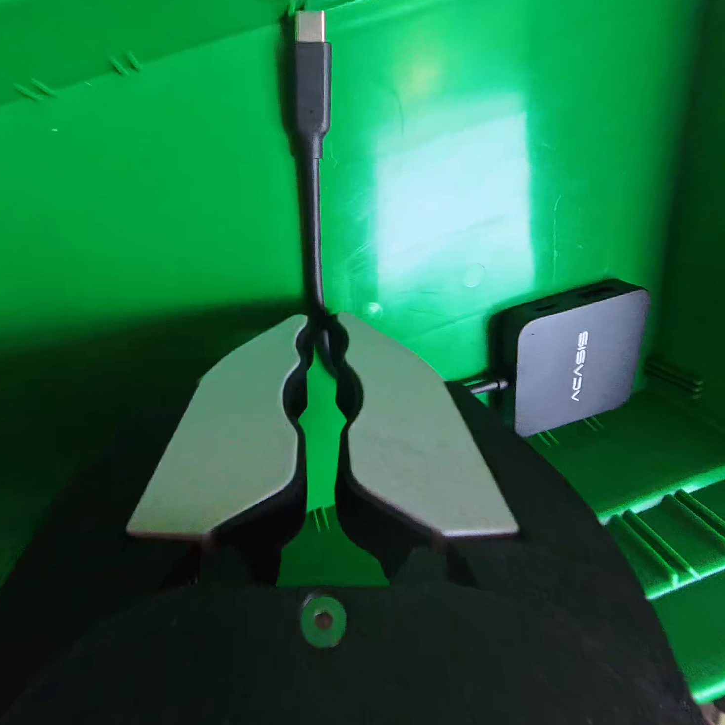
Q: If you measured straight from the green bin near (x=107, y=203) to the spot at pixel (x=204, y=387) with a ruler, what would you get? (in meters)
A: Around 0.069 m
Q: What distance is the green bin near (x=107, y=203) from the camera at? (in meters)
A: Around 0.110 m
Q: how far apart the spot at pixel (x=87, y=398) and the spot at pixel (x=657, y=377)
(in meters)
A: Around 0.251 m
